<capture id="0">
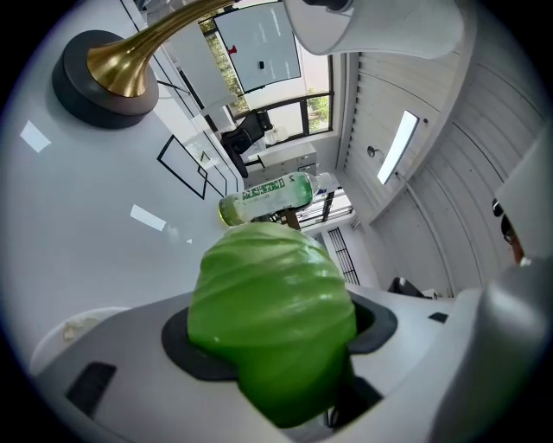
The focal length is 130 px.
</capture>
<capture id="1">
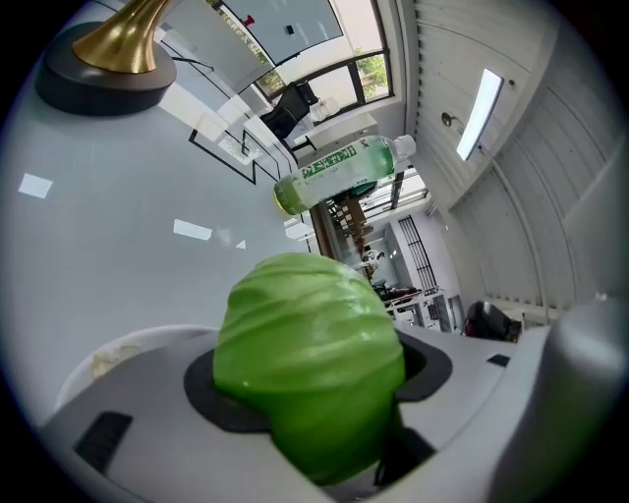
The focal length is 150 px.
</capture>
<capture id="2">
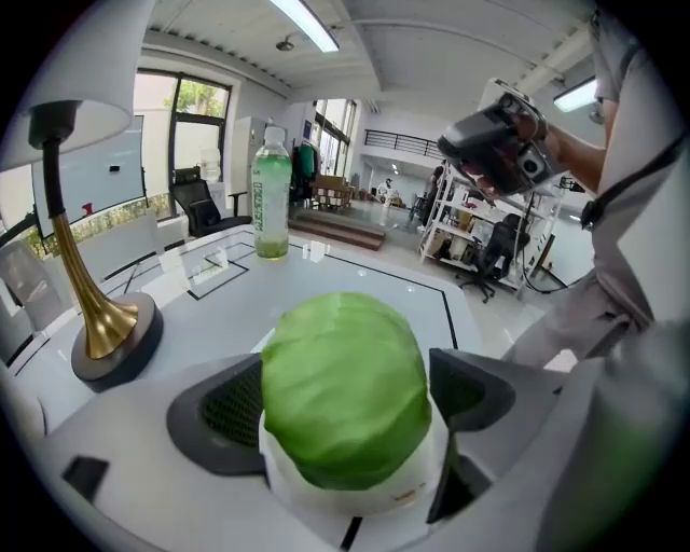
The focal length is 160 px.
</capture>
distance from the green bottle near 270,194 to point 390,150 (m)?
7.31 meters
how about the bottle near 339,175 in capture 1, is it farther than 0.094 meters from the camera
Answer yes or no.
yes
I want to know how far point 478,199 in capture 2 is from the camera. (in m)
1.92 meters
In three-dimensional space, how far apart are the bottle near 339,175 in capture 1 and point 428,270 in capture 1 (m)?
6.93 meters
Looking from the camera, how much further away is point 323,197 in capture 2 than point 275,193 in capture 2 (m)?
3.25 meters
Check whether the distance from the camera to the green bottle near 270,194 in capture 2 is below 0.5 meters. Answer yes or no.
yes
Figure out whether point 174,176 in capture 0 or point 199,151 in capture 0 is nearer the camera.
point 174,176 in capture 0
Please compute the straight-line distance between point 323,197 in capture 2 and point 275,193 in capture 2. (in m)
3.66 meters
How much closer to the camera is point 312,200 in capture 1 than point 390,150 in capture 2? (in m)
5.17 meters
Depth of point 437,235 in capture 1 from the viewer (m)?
5.25 meters
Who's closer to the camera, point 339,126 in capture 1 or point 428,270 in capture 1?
point 339,126 in capture 1
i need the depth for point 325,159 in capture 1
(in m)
0.20 meters
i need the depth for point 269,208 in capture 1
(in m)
0.20 meters
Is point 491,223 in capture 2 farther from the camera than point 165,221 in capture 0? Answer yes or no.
yes
